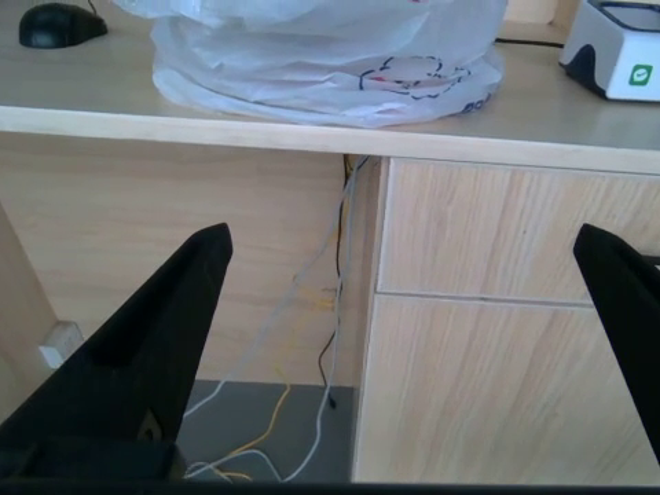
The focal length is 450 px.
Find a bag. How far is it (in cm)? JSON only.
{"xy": [334, 55], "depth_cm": 28.1}
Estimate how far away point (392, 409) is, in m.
0.517
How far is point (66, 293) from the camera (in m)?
1.084
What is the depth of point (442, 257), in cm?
38.2
